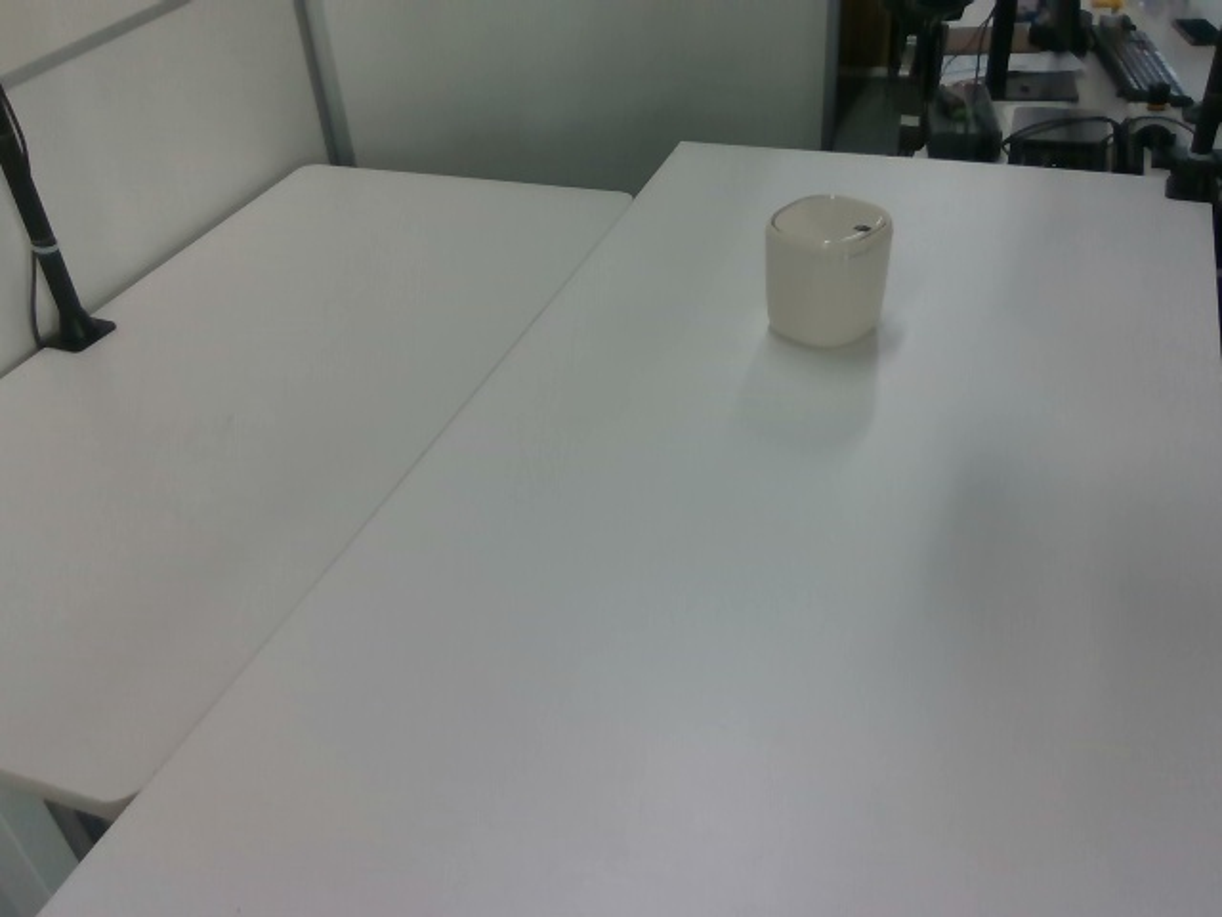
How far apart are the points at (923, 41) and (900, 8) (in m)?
0.032
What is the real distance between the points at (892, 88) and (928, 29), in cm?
5.4
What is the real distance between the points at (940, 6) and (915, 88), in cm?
6.5
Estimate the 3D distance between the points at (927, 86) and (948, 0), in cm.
7.9
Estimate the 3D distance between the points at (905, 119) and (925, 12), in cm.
10.4
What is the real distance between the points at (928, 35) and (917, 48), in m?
0.016
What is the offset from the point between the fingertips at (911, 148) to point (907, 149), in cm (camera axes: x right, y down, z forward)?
-0.5, 0.3, -0.5
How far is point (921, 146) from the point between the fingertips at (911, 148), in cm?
1.4
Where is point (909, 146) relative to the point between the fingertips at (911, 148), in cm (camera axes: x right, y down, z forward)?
-0.6, 0.2, -1.5
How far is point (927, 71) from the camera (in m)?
0.992
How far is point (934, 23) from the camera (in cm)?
98.0
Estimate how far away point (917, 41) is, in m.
0.962
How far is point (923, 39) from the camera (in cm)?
95.7
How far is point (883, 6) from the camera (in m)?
0.968
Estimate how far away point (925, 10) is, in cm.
94.5
